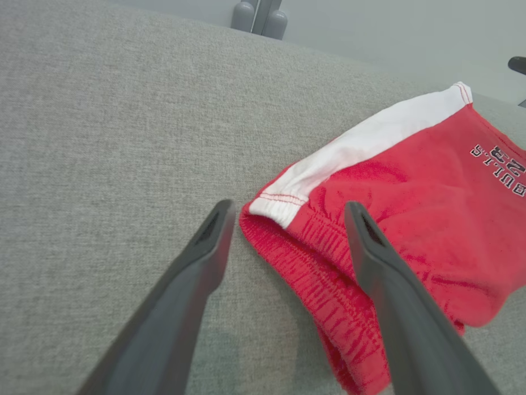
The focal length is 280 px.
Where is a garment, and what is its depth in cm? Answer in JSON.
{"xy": [465, 199], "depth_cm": 21.6}
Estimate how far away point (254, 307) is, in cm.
13.5
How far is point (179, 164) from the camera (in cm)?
15.5
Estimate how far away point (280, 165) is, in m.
0.18
